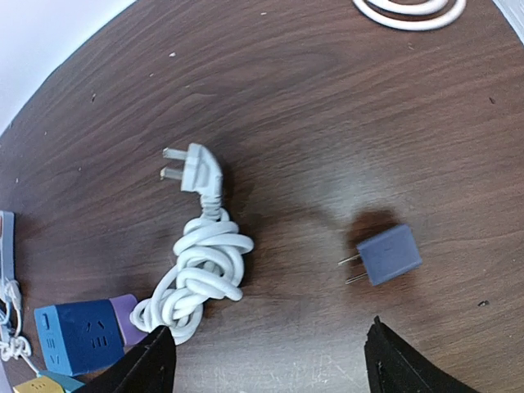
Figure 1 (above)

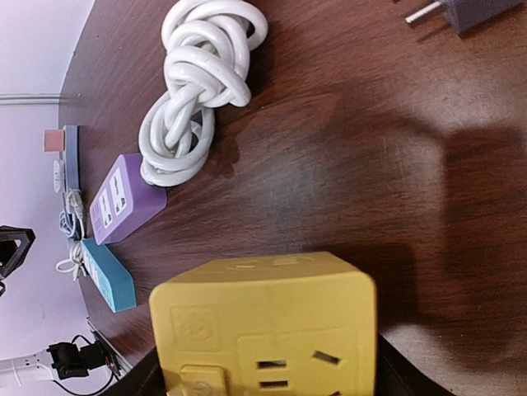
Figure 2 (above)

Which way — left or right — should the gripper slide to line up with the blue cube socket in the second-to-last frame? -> right
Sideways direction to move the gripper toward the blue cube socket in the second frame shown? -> left
